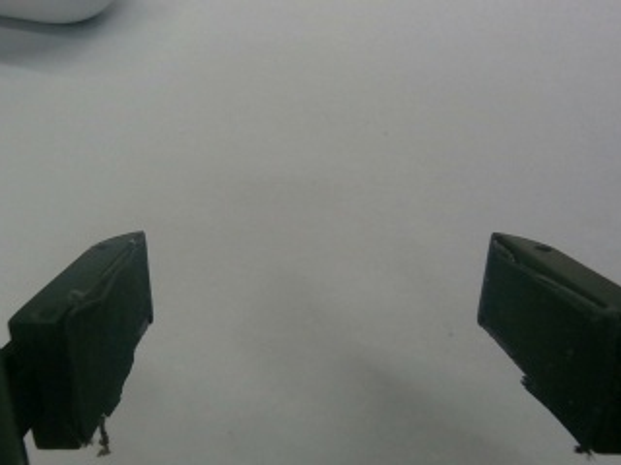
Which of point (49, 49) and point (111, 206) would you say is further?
point (49, 49)

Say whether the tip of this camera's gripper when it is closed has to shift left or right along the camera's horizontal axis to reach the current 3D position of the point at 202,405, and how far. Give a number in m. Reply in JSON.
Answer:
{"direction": "left", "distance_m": 0.033}

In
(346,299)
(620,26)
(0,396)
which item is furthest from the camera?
(620,26)

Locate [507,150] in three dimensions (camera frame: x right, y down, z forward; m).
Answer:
(0.090, -0.038, 0.200)

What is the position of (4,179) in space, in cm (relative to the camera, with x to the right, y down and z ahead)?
(-13.0, -2.3, 16.9)

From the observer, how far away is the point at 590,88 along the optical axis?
0.232m

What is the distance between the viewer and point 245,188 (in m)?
0.176

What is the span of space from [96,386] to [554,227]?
0.174 m

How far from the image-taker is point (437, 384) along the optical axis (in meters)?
0.137

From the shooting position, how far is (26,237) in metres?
0.154

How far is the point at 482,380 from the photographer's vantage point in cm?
13.9

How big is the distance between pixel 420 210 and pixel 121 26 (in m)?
0.203

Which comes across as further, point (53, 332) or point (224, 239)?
point (224, 239)

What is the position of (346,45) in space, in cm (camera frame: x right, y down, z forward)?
(2.0, -10.7, 24.2)

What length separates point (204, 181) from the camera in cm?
17.7

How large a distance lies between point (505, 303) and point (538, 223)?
0.104 m

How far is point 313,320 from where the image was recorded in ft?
0.477

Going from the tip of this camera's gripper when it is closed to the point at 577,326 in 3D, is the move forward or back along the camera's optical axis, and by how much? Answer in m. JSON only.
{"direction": "back", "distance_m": 0.042}

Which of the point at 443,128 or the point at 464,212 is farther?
the point at 443,128

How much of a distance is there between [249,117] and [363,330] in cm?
11.5

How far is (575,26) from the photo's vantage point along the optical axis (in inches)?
10.58

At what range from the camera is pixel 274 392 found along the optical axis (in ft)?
0.430

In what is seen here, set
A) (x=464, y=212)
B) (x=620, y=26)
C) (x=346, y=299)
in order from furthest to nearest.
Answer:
(x=620, y=26)
(x=464, y=212)
(x=346, y=299)

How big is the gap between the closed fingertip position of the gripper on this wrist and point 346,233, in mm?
57

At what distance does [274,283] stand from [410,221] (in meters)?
0.061

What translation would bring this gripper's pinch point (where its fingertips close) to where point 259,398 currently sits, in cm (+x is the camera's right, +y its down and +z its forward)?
(-1.6, 4.5, 1.7)

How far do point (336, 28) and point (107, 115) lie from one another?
14.2cm
